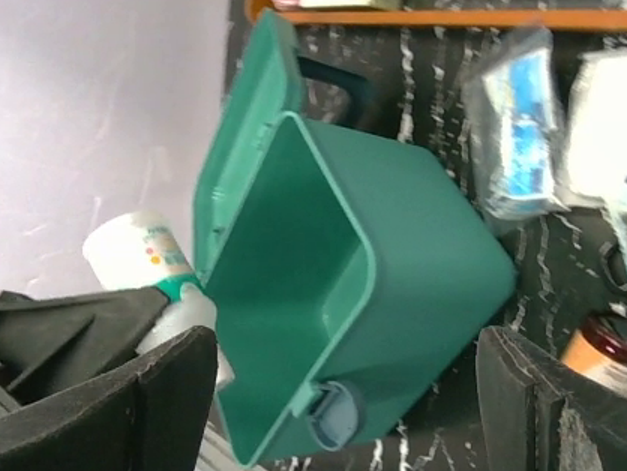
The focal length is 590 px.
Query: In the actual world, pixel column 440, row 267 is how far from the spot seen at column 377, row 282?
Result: roughly 5.1 cm
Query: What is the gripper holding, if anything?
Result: It seems to be holding a small white container with a green band.
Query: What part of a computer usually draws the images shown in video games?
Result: The graphics card (GPU)
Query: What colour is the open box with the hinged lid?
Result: Green
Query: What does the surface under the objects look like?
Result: It is a dark surface with a pale, speckled pattern running across it in lines.
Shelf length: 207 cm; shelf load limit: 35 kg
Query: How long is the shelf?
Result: 207 cm
